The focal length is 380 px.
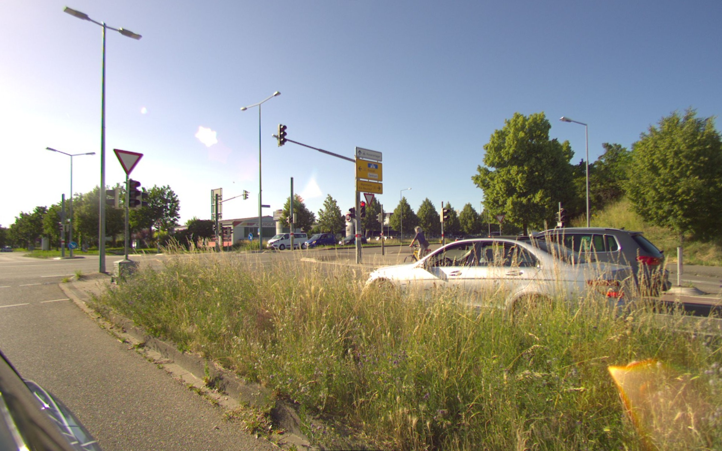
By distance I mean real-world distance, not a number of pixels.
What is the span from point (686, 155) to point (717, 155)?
1610mm

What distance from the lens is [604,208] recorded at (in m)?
30.2

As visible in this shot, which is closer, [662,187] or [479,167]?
[662,187]

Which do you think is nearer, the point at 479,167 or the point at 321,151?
the point at 321,151

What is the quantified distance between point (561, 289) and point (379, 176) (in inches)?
625

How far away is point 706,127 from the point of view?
1918 cm

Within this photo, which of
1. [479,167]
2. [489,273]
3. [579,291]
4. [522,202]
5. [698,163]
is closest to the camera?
[579,291]

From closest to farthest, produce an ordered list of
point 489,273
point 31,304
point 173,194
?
point 489,273 → point 31,304 → point 173,194

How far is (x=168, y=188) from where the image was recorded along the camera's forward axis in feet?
210

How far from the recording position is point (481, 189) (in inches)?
1529

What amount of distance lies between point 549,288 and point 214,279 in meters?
5.26

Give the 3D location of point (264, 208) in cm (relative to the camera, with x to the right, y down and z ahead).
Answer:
(-740, -123, 3056)

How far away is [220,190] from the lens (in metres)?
40.9

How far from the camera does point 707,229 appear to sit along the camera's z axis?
19548mm

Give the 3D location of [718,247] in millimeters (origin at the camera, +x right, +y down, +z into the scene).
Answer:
(17654, 1117, 18232)

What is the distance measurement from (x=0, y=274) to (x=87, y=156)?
20879mm

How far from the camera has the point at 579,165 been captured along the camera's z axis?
43.3m

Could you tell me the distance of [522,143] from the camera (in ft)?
113

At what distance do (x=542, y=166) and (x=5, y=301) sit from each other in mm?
35395

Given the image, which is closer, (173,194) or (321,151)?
(321,151)

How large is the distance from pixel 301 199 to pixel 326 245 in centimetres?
2387

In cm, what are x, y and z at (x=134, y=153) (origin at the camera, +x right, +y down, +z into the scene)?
(-682, -213, 1156)

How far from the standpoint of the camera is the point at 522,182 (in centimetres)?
3275
